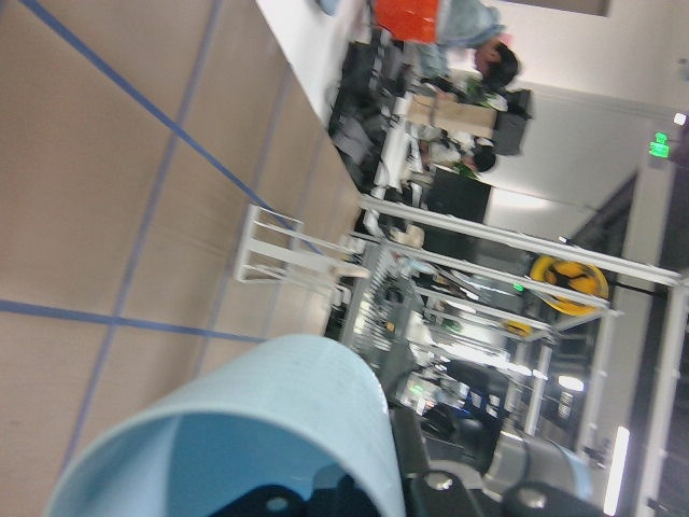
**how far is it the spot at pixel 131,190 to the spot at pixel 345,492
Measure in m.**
Straight line: 0.528 m.

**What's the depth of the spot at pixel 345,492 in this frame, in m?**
Its depth is about 0.120 m.

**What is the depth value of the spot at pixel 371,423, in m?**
Around 0.141 m.

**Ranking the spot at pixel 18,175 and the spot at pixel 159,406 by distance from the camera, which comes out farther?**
The spot at pixel 18,175.

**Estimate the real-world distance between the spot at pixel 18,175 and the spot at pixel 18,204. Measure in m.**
They're about 0.025 m apart.

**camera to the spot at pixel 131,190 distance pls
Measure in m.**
It's 0.568 m away.

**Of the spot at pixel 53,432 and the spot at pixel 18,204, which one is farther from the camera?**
The spot at pixel 53,432 is the farther one.

